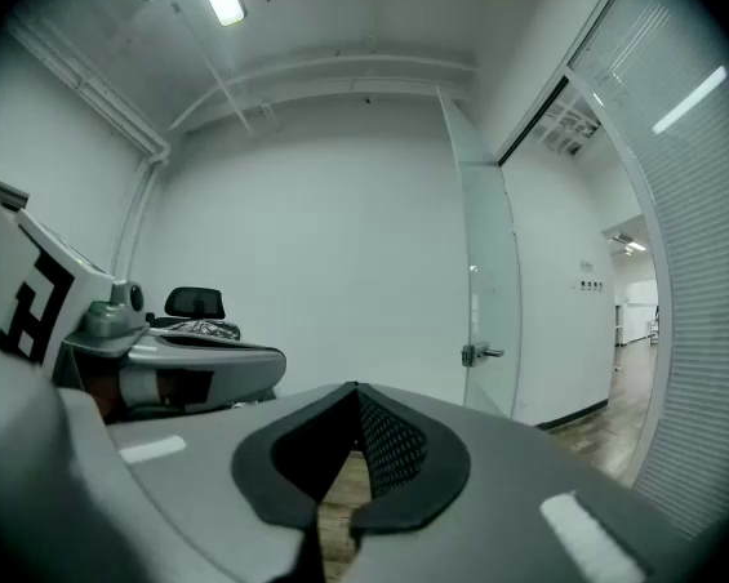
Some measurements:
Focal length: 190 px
1. Along the viewing direction, how far away is point (290, 179) in meters? Leave out the unit.
1.47
2. I'd like the distance from the camera to point (263, 293). Answer in meters. Leave out the unit.
1.41
3. I want to know how far point (318, 222) is from the camera. Answer in meters. Leave out the unit.
1.43
4. Please report the distance between the lens and point (519, 328). Answer in meters. Leave out the unit.
1.02
